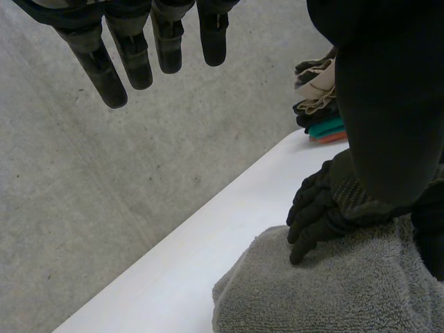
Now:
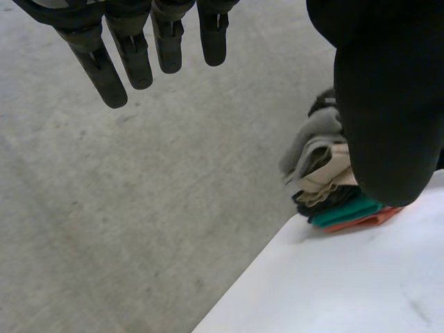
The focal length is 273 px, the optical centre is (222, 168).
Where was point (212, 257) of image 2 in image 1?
[211, 159]
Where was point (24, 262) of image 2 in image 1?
[37, 139]
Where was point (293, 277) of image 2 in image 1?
[283, 177]
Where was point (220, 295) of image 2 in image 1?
[215, 192]
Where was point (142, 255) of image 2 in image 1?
[145, 148]
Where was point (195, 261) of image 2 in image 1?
[195, 160]
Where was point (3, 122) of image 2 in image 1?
out of view
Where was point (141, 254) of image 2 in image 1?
[144, 146]
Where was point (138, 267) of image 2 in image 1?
[141, 158]
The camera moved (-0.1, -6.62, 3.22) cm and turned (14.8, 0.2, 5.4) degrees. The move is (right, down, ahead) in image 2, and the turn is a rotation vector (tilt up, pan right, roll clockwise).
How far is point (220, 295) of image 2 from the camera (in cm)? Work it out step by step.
Match in image 1: (215, 192)
Lens distortion: small
With the camera's turn undone = (215, 192) rotated by (-14.8, -0.2, -5.4) degrees = (219, 267)
Disparity in y = 267 - 295 = -28 px
Pixels from centre = 267 - 168 = 99 px
Depth = (focal length * move down - pixels from centre * move ahead) / disparity = (273 * (-6.62) - 99 * 3.22) / (-28) = (-1807.26 - 318.78) / (-28) = -2126.04 / (-28) = 75.9 cm
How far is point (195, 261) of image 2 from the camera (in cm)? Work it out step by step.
Match in image 1: (195, 160)
Lens distortion: small
With the camera's turn undone = (195, 160) rotated by (-14.8, -0.2, -5.4) degrees = (196, 234)
Disparity in y = 234 - 261 = -27 px
Pixels from centre = 234 - 168 = 66 px
Depth = (focal length * move down - pixels from centre * move ahead) / disparity = (273 * (-6.62) - 66 * 3.22) / (-27) = (-1807.26 - 212.52) / (-27) = -2019.78 / (-27) = 74.8 cm
